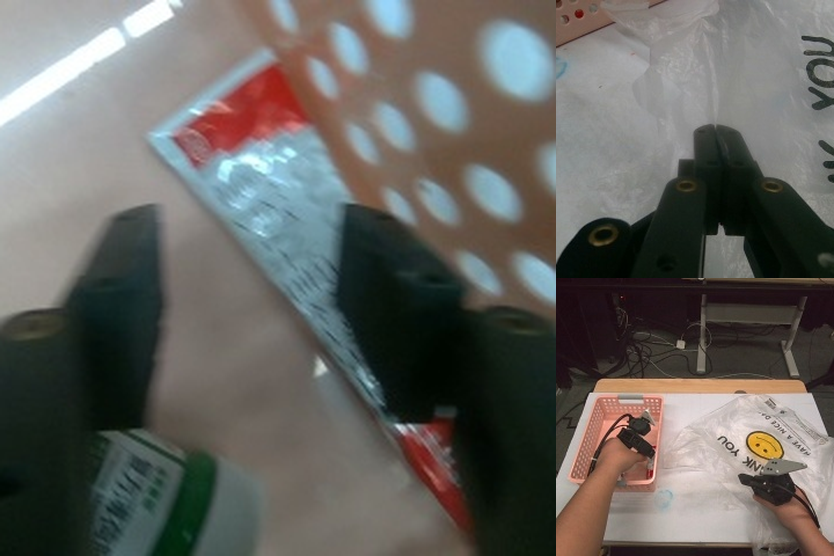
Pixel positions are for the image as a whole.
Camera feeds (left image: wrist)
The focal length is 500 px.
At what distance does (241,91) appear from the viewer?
11.7cm

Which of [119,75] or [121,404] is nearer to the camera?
[121,404]

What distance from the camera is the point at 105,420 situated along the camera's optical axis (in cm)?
7.8

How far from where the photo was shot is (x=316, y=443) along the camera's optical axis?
0.429ft

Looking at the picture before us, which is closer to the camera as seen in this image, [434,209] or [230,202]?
[434,209]

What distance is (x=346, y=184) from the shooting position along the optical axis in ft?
0.402

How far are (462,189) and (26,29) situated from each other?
100mm

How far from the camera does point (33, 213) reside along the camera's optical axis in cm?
11.3

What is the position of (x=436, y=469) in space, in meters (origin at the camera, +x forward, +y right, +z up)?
(0.130, 0.039, -0.048)

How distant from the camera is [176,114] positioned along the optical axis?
11.6 centimetres

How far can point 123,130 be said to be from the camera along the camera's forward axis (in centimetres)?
11.5

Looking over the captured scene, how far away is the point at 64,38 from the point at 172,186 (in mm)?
42

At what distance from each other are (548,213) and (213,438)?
9.1 centimetres

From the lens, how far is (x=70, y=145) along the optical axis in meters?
0.113

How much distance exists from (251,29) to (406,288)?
2.90 inches

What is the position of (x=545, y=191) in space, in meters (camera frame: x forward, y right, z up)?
(0.067, 0.033, 0.011)

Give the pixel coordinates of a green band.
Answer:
[186,506]

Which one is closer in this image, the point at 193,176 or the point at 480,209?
the point at 480,209
